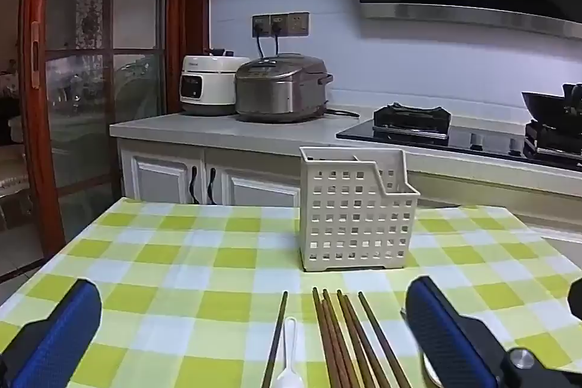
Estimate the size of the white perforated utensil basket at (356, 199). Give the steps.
Actual size ≈ 16.3 cm
Edge pixels: (359, 147), (359, 267)
Size in the image = 267 - 147 = 120 px
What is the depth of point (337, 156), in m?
0.50
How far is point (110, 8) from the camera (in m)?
1.29
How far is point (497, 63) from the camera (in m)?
1.04
